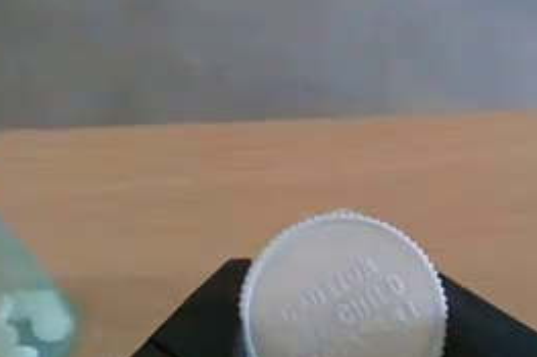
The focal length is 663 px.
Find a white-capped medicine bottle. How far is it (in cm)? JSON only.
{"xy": [341, 321], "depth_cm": 8.4}
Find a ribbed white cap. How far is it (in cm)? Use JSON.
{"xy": [262, 349], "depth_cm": 8.3}
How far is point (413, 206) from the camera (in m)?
0.171
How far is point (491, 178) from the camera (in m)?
0.174
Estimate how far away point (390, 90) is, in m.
1.453
